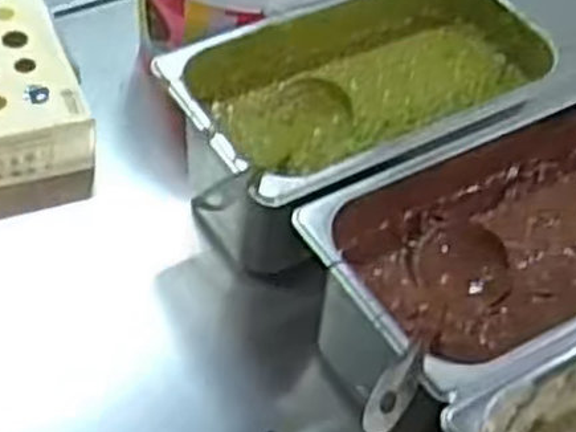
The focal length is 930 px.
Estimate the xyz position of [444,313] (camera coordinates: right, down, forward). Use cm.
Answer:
(11.0, 7.1, 68.4)

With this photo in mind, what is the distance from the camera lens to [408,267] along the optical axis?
705 mm

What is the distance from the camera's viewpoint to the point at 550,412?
2.208 ft

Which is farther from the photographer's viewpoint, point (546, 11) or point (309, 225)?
point (546, 11)

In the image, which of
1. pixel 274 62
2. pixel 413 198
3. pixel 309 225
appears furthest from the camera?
pixel 274 62

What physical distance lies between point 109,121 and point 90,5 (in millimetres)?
147

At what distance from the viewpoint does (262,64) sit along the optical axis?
0.826 meters

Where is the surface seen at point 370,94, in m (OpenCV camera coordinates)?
(0.067, -0.103, 0.823)

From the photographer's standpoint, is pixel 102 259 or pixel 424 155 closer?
pixel 424 155

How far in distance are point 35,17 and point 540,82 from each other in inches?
18.16

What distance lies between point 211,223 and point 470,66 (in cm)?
26.8

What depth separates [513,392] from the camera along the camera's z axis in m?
0.602

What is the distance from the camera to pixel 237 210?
2.553 ft

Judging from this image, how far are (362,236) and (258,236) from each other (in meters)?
0.105

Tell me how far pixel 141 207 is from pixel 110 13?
0.734 ft

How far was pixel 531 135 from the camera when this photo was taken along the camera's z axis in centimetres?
78.3

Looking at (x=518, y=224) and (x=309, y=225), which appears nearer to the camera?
(x=309, y=225)

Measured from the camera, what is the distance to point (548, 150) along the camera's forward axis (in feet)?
2.610

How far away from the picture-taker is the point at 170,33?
0.852 m

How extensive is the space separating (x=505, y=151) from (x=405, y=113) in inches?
3.53

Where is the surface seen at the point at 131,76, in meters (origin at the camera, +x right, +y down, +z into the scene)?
(-0.156, -0.138, 0.924)

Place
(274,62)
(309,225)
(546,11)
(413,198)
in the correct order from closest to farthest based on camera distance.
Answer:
(309,225)
(413,198)
(274,62)
(546,11)

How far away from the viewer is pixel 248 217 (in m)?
0.779
